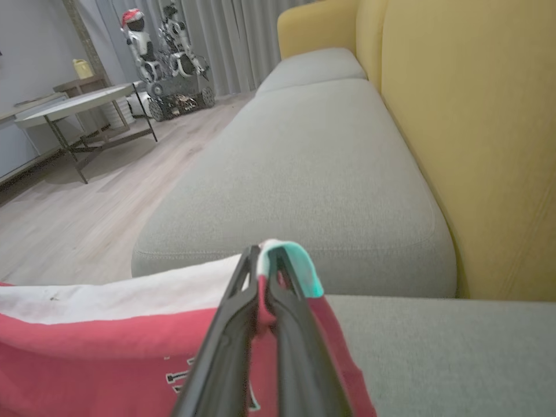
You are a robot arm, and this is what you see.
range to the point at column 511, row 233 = 34 centimeters
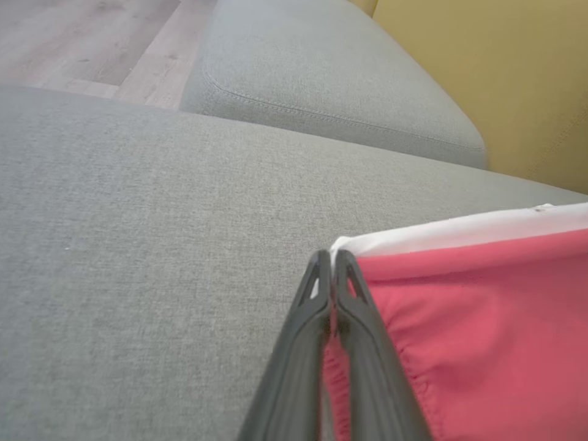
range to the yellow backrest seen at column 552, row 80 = 48 centimeters
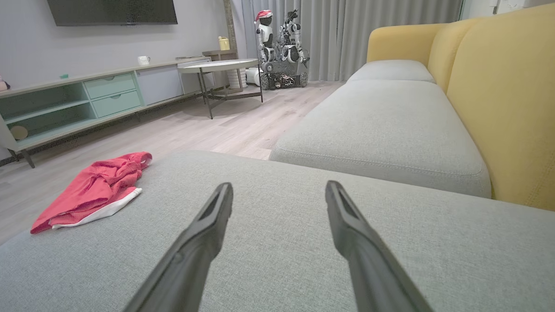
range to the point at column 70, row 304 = 24 centimeters
